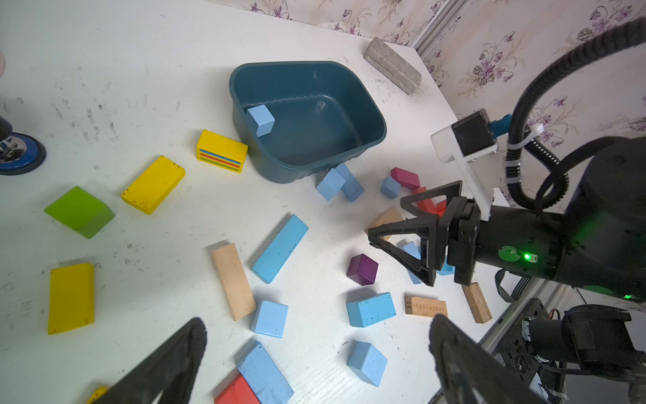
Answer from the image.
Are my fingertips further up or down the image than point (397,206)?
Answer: The fingertips are further down in the image.
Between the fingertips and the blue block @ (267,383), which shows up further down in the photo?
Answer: The blue block @ (267,383) is further down in the photo.
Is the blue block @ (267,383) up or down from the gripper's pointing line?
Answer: Move down.
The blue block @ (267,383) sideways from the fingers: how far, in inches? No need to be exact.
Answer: It comes to 2 in left.
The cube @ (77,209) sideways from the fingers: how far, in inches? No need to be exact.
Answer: It comes to 9 in left.
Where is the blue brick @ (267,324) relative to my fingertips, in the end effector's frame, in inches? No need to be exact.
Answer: It's 2 in left, 5 in down and 4 in forward.
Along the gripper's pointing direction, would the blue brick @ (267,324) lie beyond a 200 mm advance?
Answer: no
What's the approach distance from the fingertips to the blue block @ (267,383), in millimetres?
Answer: Around 63 mm to go.
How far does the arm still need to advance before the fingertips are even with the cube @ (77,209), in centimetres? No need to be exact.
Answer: 12 cm.
